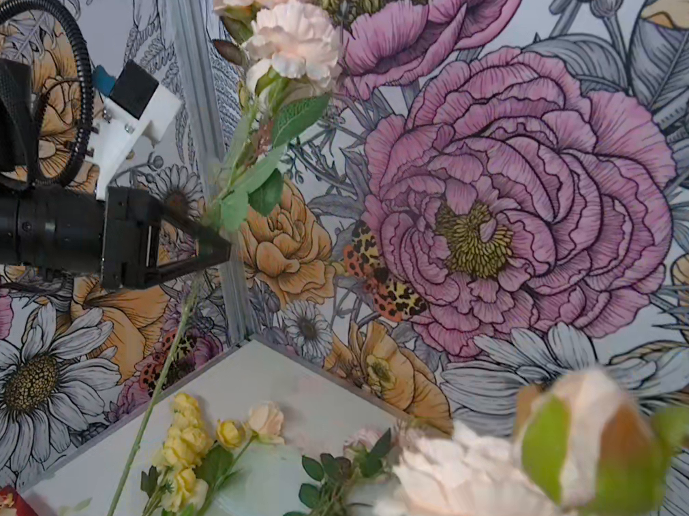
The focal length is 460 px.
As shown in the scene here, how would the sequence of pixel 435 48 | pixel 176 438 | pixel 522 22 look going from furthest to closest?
pixel 176 438
pixel 435 48
pixel 522 22

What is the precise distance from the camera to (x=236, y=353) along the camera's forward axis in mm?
872

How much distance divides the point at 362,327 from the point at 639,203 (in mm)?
399

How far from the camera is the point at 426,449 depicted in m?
0.160

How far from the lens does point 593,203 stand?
546mm

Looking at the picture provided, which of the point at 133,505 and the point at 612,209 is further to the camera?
the point at 133,505

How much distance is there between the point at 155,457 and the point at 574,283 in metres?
0.597

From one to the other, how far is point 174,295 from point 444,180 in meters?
0.521

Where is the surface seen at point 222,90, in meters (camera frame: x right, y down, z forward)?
(-0.214, -0.263, 0.796)

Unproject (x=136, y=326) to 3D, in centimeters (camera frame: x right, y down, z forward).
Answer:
(-39.2, 11.8, 79.2)

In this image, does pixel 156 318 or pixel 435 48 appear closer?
pixel 435 48

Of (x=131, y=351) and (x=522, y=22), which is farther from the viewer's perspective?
(x=131, y=351)

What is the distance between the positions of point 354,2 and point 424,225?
0.882 feet

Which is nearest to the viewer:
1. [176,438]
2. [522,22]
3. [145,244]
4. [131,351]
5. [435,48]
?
[145,244]

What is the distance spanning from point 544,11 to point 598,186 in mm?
161

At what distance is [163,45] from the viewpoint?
0.746 metres

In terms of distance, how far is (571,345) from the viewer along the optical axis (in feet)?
1.993

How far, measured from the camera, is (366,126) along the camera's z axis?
669 mm

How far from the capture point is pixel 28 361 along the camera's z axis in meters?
0.629

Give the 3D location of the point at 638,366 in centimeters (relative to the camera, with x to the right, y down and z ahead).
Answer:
(29.7, 11.4, 57.2)

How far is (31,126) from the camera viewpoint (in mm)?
272

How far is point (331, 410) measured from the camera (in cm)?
75.9

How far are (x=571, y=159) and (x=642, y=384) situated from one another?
23.9 cm
